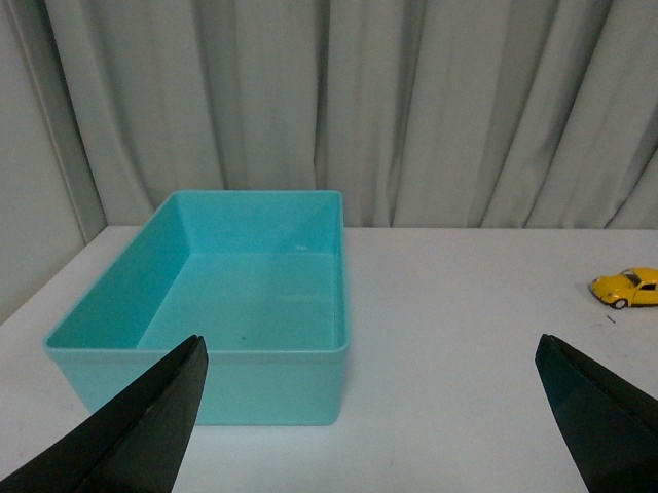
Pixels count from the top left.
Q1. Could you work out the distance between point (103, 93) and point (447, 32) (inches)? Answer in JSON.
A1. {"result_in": 18.5}

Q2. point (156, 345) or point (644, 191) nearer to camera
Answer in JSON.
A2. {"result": "point (156, 345)"}

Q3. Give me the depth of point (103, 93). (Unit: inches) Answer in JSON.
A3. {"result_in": 22.1}

